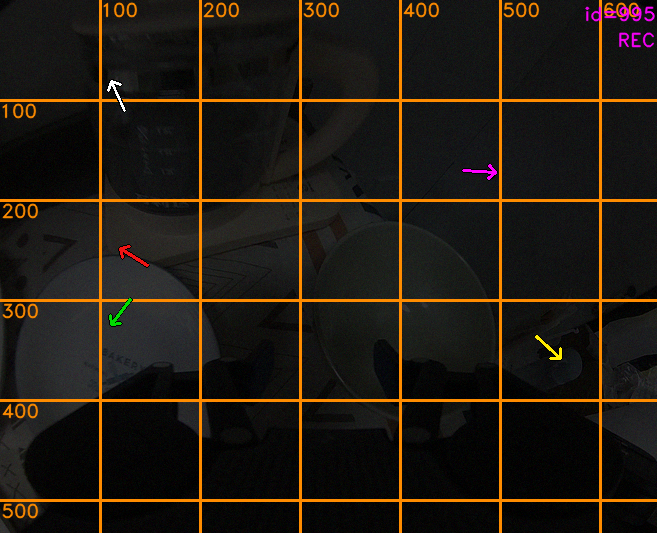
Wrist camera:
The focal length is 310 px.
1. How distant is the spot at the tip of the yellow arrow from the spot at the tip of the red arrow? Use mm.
Approx. 673 mm.
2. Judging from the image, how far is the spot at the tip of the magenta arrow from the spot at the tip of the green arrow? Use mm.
Approx. 838 mm.
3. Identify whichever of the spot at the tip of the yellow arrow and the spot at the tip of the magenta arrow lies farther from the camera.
The spot at the tip of the magenta arrow.
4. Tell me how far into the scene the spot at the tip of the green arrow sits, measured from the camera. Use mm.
Approx. 190 mm.
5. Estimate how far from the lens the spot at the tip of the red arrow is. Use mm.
Approx. 203 mm.
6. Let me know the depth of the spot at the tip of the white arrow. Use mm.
Approx. 105 mm.
